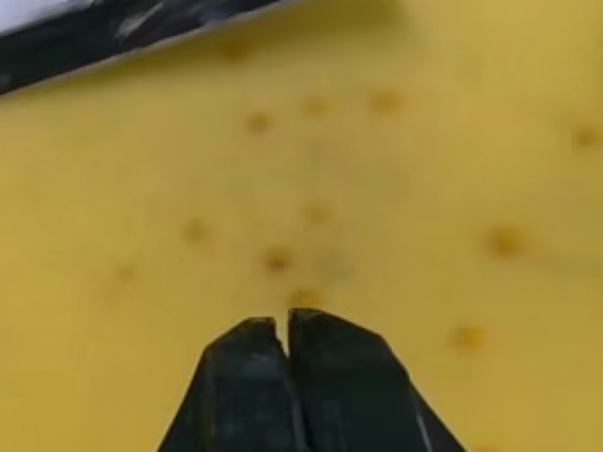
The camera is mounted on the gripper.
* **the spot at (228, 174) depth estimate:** 5.8 inches.
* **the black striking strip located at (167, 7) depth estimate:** 6.1 inches.
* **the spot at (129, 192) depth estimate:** 5.6 inches.
